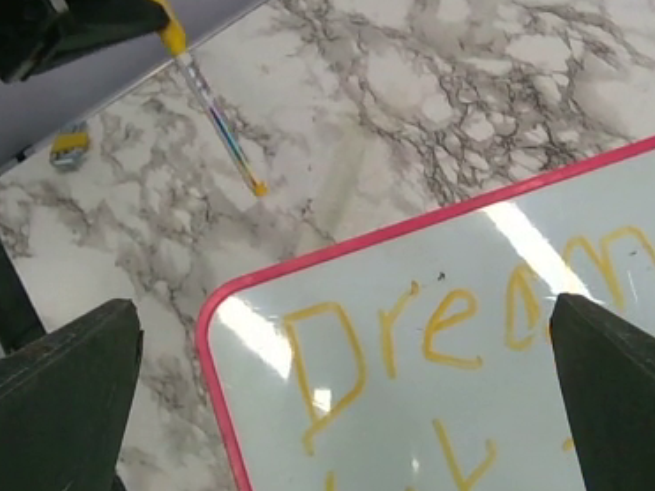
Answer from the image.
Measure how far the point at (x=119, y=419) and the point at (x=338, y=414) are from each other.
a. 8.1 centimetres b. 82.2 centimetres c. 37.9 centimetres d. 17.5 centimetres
d
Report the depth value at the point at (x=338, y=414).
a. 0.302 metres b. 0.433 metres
a
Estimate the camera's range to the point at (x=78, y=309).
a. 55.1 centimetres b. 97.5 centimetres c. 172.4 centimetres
a
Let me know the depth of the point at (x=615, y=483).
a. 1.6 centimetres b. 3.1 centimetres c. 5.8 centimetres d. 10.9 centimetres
d
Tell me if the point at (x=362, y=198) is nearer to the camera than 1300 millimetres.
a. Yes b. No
a
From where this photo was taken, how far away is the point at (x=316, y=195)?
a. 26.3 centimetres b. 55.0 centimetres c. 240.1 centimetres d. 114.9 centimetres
b
